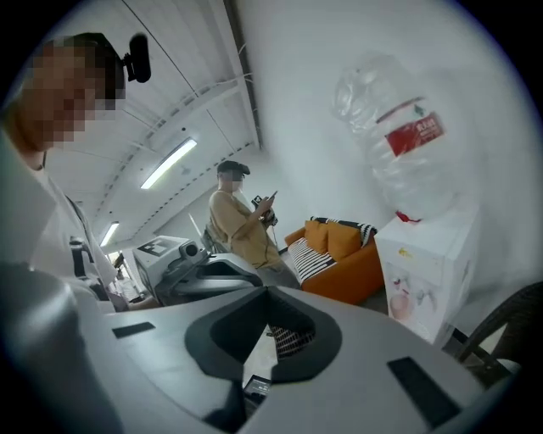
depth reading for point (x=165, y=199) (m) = 3.18
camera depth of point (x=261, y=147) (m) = 3.15
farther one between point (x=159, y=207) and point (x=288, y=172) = point (x=159, y=207)
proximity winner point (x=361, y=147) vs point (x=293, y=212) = point (x=361, y=147)
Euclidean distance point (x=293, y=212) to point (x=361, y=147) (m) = 2.75
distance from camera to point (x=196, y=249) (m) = 0.18
